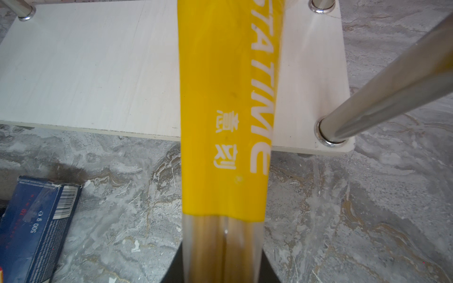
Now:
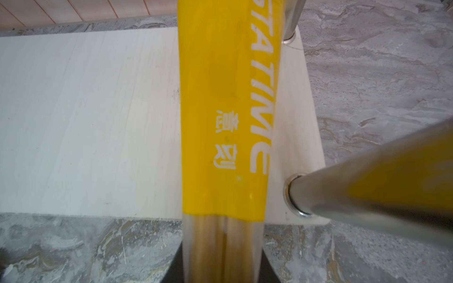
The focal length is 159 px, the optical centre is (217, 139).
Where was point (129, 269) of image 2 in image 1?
[178, 191]
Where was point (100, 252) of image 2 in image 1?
[155, 177]
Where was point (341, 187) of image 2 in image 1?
[367, 94]
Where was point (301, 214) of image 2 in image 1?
[328, 143]
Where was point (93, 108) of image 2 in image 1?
[160, 59]
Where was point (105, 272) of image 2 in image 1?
[159, 191]
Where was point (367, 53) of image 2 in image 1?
[402, 30]
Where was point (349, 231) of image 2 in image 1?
[364, 180]
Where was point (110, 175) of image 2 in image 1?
[176, 108]
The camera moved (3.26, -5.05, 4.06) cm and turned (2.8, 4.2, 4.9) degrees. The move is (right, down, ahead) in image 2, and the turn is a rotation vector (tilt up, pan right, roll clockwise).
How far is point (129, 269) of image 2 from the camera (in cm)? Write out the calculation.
Same point in image 1: (178, 191)
Lens distortion: small, but non-square pixels can throw off triangulation
Estimated depth ~ 17.6 cm
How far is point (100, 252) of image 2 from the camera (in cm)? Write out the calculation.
Same point in image 1: (155, 177)
Lens distortion: small, but non-square pixels can throw off triangulation
Estimated depth ~ 18.3 cm
